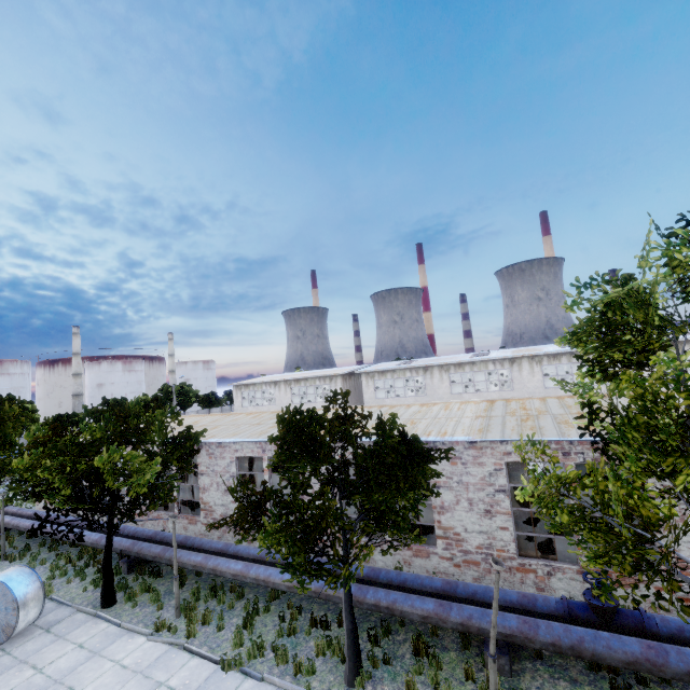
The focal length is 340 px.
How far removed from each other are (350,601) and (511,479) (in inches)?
668

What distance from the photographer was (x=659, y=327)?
6906 millimetres

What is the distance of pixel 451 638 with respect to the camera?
970 centimetres

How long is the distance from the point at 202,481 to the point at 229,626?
785cm

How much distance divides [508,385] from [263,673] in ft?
146

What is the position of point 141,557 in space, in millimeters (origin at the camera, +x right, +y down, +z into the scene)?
(-8546, 8954, 14508)

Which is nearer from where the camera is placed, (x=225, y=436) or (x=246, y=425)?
(x=225, y=436)

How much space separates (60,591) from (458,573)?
1584cm

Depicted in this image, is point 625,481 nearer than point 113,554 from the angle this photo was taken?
Yes

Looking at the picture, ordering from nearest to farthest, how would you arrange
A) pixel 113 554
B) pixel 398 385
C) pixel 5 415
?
pixel 113 554, pixel 5 415, pixel 398 385

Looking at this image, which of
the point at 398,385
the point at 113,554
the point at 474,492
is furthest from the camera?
the point at 398,385

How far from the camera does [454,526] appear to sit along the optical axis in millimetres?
12172

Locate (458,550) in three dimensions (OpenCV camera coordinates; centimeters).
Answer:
(398, 719, 1208)

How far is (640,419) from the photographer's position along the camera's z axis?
5.88m

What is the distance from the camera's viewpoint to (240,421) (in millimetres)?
21406

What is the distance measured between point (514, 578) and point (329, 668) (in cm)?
641

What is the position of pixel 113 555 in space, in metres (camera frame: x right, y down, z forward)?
(-11.28, 10.28, 16.83)

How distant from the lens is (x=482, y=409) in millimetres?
15703

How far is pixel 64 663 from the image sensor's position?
10.1m

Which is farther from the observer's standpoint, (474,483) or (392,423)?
(474,483)

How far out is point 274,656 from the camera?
9.46 meters

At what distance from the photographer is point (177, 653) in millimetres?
10109

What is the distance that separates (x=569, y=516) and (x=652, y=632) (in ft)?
15.9
